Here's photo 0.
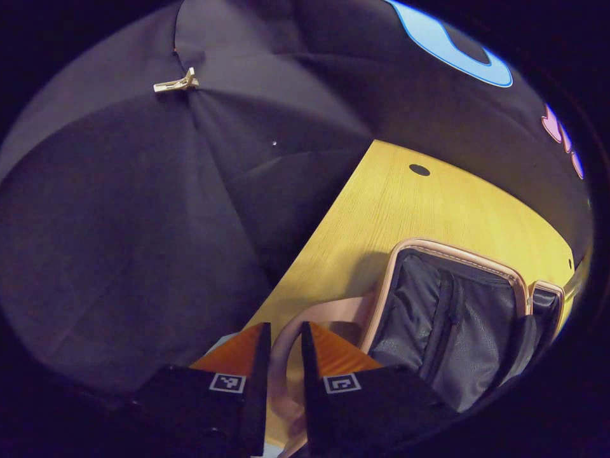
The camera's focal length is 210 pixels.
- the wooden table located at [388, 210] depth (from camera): 12.3 in
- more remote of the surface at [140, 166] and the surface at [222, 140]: the surface at [222, 140]
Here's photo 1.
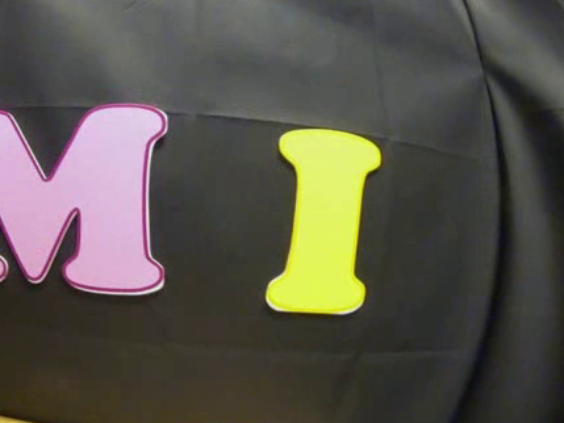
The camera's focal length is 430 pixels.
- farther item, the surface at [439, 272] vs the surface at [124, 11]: the surface at [439, 272]
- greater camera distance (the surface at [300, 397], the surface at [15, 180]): the surface at [300, 397]
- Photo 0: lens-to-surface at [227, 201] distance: 16.3 in
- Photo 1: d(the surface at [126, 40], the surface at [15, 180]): 11.9 in
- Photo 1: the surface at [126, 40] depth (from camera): 22.3 in
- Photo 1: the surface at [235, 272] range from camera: 23.5 in
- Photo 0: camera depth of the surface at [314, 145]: 19.9 in
